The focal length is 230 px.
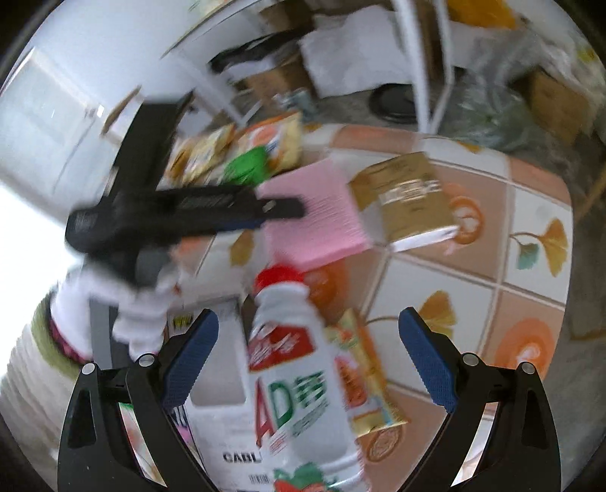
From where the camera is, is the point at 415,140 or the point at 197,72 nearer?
the point at 415,140

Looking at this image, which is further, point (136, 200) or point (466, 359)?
point (136, 200)

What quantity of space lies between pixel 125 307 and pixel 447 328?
21.0 cm

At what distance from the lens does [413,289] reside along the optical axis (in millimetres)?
152

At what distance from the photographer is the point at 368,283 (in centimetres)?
16.7

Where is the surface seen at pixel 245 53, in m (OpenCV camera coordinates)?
(-0.299, -0.921, 0.788)

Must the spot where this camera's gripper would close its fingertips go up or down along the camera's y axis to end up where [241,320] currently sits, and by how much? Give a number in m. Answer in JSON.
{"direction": "down", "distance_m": 0.028}

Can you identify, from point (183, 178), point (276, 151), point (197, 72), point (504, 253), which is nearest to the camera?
point (504, 253)

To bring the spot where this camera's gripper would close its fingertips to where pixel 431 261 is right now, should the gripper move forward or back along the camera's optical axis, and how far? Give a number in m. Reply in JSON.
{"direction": "forward", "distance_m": 0.025}

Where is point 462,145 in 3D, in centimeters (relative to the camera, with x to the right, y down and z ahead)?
(15.0, -9.9, 17.5)

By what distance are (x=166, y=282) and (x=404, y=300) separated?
164mm

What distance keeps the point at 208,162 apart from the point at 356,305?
30.7 cm

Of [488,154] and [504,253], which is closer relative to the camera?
[504,253]

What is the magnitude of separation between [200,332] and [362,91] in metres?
1.340

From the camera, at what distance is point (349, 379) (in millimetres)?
143

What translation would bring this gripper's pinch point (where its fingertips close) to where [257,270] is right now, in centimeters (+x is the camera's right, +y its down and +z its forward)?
(-4.7, -1.6, 7.9)

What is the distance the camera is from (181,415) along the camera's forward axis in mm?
169

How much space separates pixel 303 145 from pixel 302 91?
0.972 metres

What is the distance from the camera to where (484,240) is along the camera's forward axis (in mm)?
142

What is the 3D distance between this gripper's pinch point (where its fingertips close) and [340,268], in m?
0.059

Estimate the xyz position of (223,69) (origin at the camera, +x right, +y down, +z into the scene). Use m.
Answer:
(-0.458, -0.962, 0.918)

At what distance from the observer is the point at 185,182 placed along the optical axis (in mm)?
335

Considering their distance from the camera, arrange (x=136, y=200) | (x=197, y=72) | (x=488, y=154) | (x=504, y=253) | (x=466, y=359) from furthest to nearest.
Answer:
1. (x=197, y=72)
2. (x=488, y=154)
3. (x=504, y=253)
4. (x=136, y=200)
5. (x=466, y=359)

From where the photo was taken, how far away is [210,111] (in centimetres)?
115.2

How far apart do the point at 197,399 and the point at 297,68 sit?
1278mm

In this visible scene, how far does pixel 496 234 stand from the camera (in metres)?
0.138

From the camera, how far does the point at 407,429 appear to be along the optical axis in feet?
0.365
